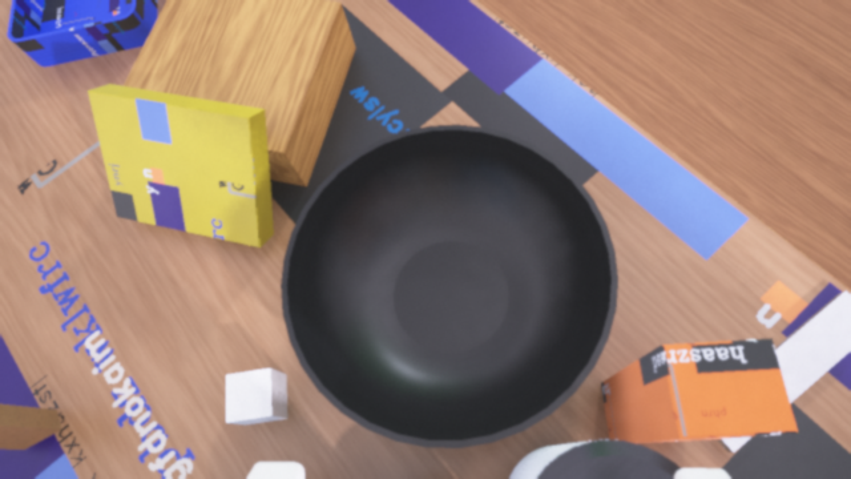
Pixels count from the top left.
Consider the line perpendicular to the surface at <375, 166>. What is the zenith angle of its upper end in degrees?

69°

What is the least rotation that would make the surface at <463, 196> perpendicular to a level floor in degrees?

47°

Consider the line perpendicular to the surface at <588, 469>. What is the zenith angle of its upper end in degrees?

0°

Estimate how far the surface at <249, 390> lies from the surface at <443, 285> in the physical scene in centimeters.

11 cm

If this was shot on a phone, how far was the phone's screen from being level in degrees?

22°

